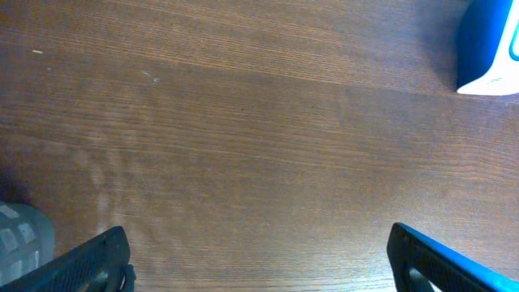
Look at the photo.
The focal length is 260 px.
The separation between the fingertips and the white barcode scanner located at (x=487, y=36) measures 0.369 m.
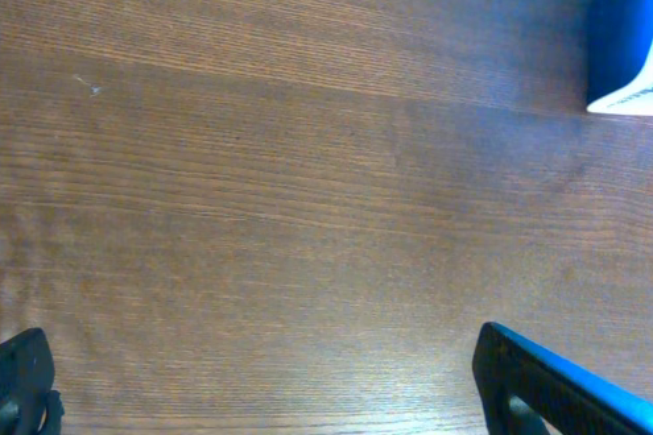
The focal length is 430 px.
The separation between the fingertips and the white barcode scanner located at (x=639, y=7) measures 0.375 m.
